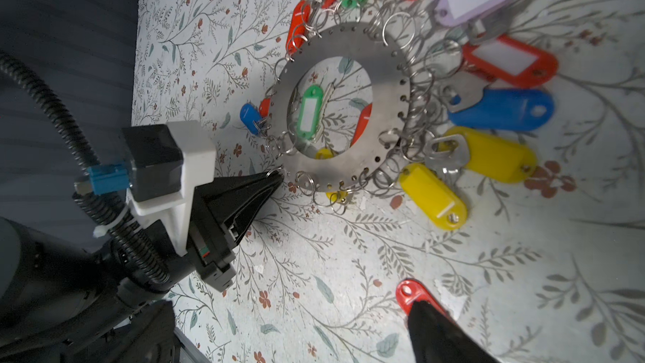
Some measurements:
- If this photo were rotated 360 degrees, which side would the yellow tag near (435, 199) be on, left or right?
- right
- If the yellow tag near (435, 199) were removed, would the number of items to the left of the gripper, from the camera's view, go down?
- no
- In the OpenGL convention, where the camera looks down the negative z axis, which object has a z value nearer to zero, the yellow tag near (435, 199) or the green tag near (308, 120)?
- the yellow tag
